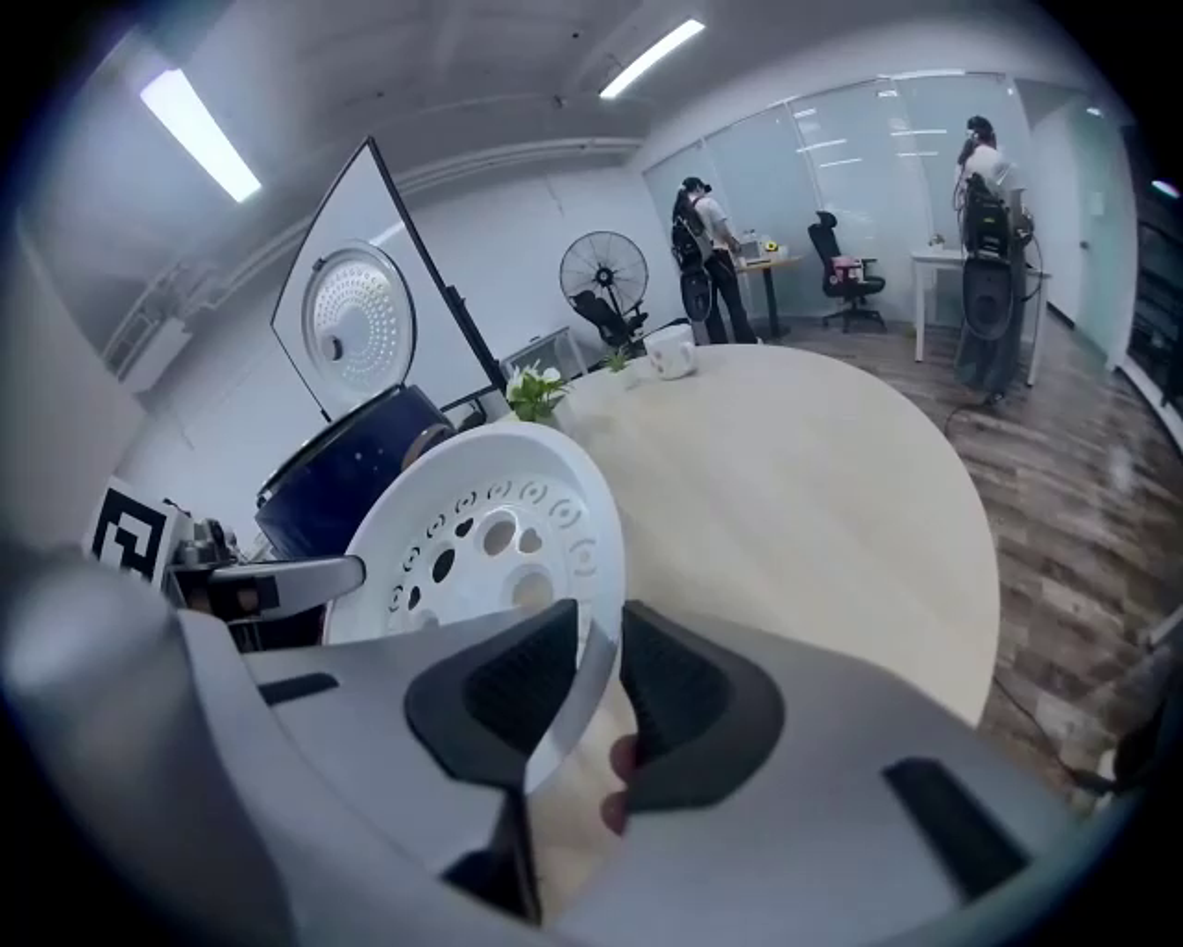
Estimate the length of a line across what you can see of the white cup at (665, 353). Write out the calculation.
True span ≈ 8.9 cm
Edge pixels: (648, 358), (693, 346)
Span in the image = √((693 - 648)² + (358 - 346)²) = 47 px
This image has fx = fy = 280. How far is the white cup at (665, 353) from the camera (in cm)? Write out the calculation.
Distance from the camera = focal length · true span / span in the image = 280 · 8.9 / 47 = 53.0 cm
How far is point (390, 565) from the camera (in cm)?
16.7
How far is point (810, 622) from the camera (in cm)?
14.4
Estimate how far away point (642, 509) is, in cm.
29.2
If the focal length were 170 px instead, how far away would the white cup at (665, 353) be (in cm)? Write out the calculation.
Distance from the camera = focal length · true span / span in the image = 170 · 8.9 / 47 = 32.2 cm
